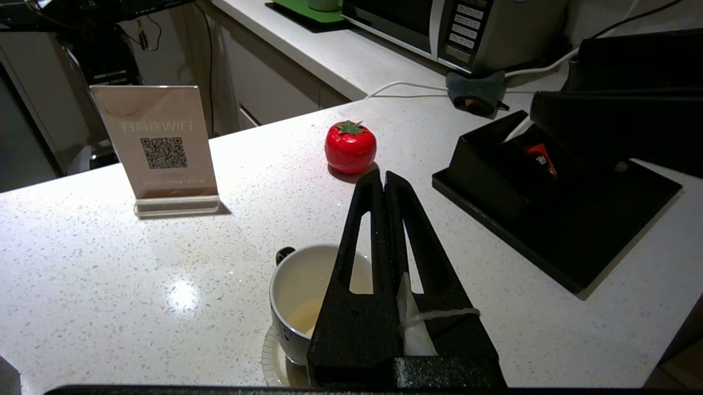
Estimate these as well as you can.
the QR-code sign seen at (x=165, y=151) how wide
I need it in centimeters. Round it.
4 centimeters
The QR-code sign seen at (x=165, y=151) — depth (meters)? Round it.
0.42 meters
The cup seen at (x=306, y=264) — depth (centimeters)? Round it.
31 centimeters
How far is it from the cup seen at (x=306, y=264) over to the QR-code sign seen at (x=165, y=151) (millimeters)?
234 millimeters
